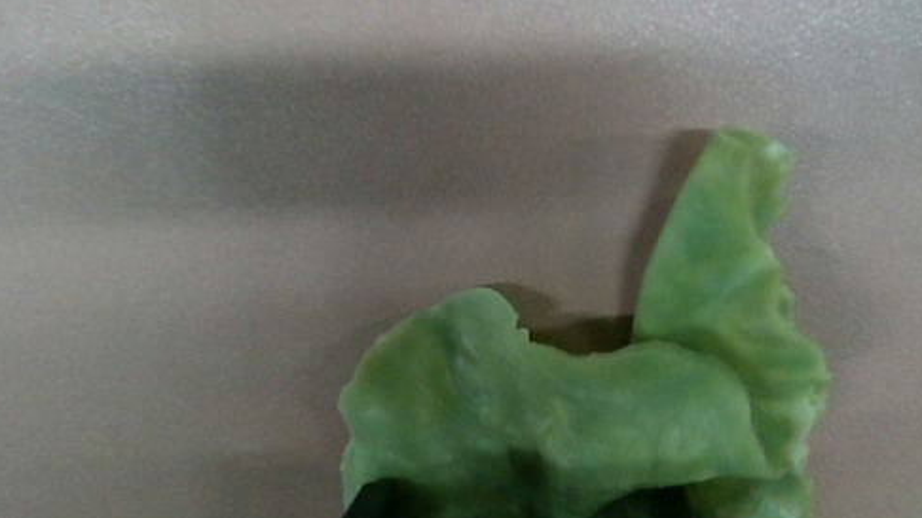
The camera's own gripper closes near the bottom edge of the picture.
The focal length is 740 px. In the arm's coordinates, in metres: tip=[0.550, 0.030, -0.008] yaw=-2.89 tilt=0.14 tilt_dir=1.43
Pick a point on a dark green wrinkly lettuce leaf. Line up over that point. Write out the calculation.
Dark green wrinkly lettuce leaf: pixel (518, 443)
Spot straight below the gripper: (523, 513)
Gap right in the image ≈ 0.002 m
Gap up in the image ≈ 0.027 m
Image right, in the arm's axes = (cos(yaw), sin(yaw)) = (cos(-2.89), sin(-2.89)) = (-0.969, -0.249)
Image up, in the arm's axes = (-sin(yaw), cos(yaw)) = (0.249, -0.969)
Move = gap right * image right + gap up * image up = 0.002 * (-0.969, -0.249) + 0.027 * (0.249, -0.969) = (0.005, -0.027) m
New position = tip + move = (0.550, 0.030) + (0.005, -0.027) = (0.555, 0.003) m
Distance to move = sqrt(0.005^2 + (-0.027)^2) = 0.027 m
Already lined up (within 0.02 m)? 0.027 >= 0.02, so no
